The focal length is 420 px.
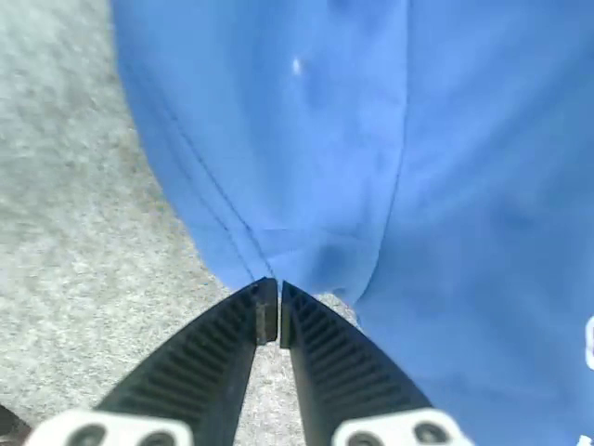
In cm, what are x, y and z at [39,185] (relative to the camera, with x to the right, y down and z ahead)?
(-9.3, -1.3, 14.7)

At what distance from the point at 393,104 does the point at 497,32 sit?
0.035 metres

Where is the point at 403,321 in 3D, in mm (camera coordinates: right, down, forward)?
(39, 39, 166)

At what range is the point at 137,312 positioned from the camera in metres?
0.182

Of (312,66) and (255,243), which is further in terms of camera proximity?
(255,243)

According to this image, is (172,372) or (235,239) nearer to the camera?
(172,372)

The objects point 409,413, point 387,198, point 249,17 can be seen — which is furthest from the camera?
point 387,198

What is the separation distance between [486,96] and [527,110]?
0.55 inches

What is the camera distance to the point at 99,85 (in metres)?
0.129

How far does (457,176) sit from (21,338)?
19.4cm

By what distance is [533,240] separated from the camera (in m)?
0.146

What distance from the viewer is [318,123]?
133mm

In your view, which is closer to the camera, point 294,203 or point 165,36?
point 165,36

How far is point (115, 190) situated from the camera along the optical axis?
150 mm

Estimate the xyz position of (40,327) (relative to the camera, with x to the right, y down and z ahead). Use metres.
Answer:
(-0.116, 0.045, 0.183)

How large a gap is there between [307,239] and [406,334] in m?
0.059

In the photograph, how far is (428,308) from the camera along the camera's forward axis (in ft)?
0.533

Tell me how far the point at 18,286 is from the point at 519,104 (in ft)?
0.648

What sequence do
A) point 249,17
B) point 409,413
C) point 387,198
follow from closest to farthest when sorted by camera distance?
point 409,413 < point 249,17 < point 387,198

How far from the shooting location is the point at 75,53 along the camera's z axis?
12.4 centimetres

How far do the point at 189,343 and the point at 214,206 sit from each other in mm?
61

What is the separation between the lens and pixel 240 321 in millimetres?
111

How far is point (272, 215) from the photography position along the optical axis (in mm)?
147
